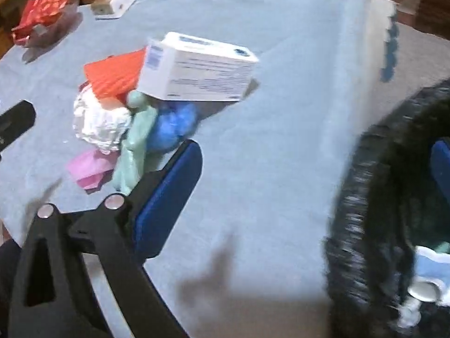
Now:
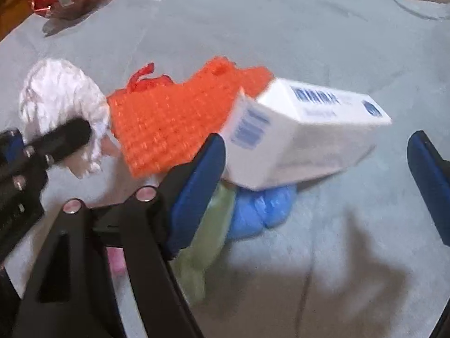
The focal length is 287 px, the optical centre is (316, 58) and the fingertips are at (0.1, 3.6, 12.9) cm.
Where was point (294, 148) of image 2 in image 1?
[179, 67]
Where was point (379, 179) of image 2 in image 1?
[258, 104]
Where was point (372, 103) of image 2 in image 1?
[245, 50]
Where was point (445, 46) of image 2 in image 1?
[324, 12]
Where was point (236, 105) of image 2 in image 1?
[147, 46]
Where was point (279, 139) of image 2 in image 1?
[169, 61]
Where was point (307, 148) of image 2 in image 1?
[190, 69]
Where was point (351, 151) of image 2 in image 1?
[229, 80]
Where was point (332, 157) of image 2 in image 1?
[212, 81]
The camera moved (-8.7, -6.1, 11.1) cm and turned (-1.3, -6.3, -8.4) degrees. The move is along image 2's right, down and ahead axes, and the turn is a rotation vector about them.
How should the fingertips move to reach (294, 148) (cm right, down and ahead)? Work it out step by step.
Same point in image 1: (179, 67)
Lens distortion: significant, but it mostly cancels in the depth
With the camera's turn undone = (179, 67) rotated by (1.3, 6.3, 8.4) degrees = (216, 43)
Shift in y = 43 - 148 = -105 px
Pixels from centre = 43 - 58 = -15 px
Depth = (focal length · move down - pixels from centre · move ahead) / shift = (287 · (-6.1) - (-15) · 11.1) / (-105) = (-1750.7 - (-166.5)) / (-105) = -1584.2 / (-105) = 15.1 cm
Right of the camera = (x - centre x) · depth / focal length = (294 - 316) · 15.1 / 287 = -1.2 cm
Down from the camera = (y - centre y) · depth / focal length = (148 - 58) · 15.1 / 287 = 4.7 cm
Offset = (right, down, depth) - fingertips = (-1.2, 4.7, 15.1) - (0.1, 3.6, 12.9) = (-1.3, 1.1, 2.2) cm
Is that point where the fingertips would close? no
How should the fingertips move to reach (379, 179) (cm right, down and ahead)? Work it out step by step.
Same point in image 1: (258, 104)
Lens distortion: too large to triangulate
Estimated depth ≈ 21.3 cm
Right of the camera ≈ 5.1 cm
Down from the camera ≈ 9.7 cm
Offset = (right, down, depth) - fingertips = (5.1, 9.7, 21.3) - (0.1, 3.6, 12.9) = (5.0, 6.1, 8.4) cm
Is that point where the fingertips would close? no
